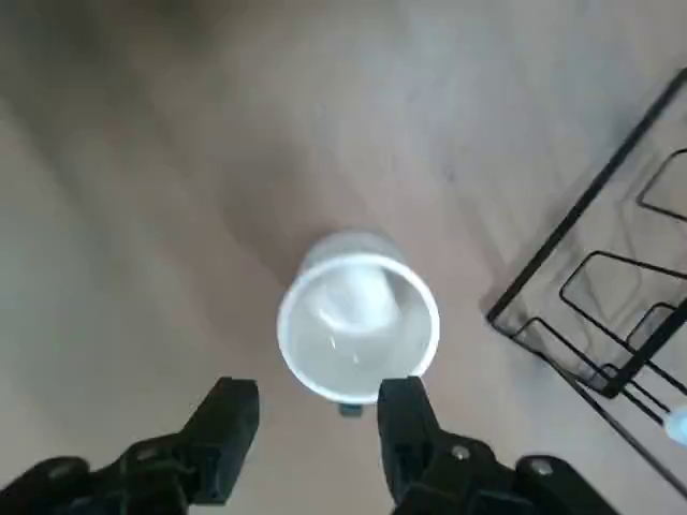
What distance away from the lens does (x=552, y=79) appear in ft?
0.926

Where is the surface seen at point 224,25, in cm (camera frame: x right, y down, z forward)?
(-8.0, -15.6, 27.0)

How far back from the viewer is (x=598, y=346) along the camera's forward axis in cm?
34.1

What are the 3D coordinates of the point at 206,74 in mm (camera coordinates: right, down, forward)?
(-95, -127, 279)

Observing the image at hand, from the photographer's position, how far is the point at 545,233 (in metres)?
0.313

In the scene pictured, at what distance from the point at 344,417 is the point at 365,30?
30.1 centimetres

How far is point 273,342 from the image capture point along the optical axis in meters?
0.337

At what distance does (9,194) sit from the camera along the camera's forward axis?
30.0cm

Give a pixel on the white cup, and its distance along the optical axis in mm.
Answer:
(356, 332), 322 mm

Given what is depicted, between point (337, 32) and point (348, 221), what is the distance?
0.127 m

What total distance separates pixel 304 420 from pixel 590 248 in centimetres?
27.2

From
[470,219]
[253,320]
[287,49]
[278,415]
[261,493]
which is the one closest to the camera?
[287,49]

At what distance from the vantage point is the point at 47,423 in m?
0.357

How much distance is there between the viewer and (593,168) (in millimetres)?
300

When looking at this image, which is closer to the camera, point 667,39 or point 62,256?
point 667,39

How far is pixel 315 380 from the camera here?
252mm

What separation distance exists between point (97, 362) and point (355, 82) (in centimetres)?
30.1

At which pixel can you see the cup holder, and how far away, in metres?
(601, 311), 0.332 metres

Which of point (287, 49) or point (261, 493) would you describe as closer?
point (287, 49)
